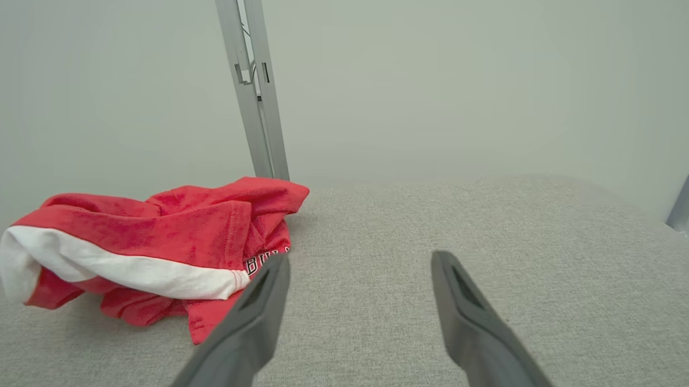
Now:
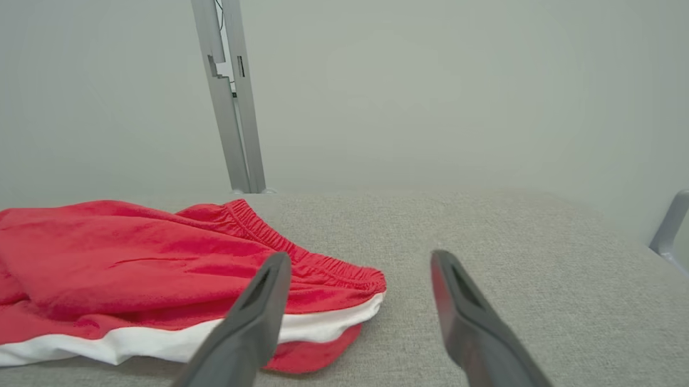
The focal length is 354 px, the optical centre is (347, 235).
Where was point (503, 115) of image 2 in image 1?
[516, 104]
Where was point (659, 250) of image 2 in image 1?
[674, 225]
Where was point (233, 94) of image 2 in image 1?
[258, 97]
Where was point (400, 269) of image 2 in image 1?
[436, 248]
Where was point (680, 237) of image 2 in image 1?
out of view
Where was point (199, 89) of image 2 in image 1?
[226, 95]
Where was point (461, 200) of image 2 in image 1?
[484, 186]
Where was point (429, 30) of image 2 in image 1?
[442, 27]
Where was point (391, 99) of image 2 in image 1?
[408, 95]
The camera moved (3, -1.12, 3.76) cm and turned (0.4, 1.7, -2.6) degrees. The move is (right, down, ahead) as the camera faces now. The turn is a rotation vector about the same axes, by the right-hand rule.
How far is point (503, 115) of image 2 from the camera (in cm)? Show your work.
Match in image 1: (516, 104)
Lens distortion: small
With the camera's turn undone = (516, 104) rotated by (-0.4, -1.7, 2.6) degrees = (508, 116)
Parallax in x = 508 - 503 = 5 px, too small to triangulate
Estimated depth ≈ 69.4 cm
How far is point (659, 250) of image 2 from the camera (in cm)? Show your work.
Match in image 1: (674, 225)
Lens distortion: too large to triangulate
Estimated depth ≈ 84.6 cm
